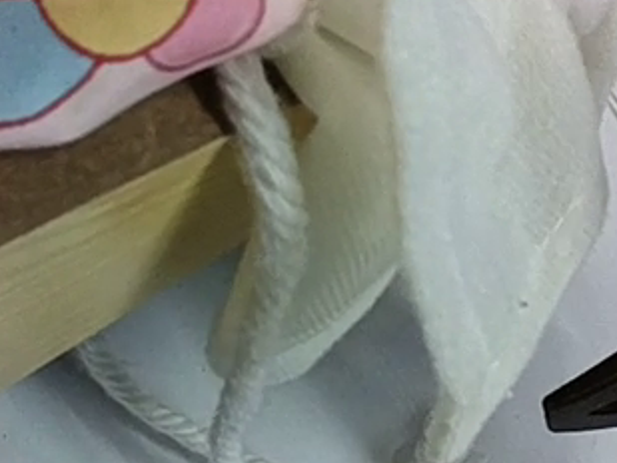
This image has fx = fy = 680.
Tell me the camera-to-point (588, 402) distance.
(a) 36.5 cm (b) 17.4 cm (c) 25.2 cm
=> (b)
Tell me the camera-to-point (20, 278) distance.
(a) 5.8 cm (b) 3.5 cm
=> (a)
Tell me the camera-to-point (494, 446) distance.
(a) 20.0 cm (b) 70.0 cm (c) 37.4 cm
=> (a)
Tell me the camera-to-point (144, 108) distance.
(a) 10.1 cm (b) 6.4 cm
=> (b)
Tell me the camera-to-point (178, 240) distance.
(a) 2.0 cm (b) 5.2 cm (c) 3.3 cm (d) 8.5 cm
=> (d)
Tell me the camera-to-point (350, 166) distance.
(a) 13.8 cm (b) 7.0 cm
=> (b)
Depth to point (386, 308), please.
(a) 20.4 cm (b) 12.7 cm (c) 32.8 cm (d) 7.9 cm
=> (a)
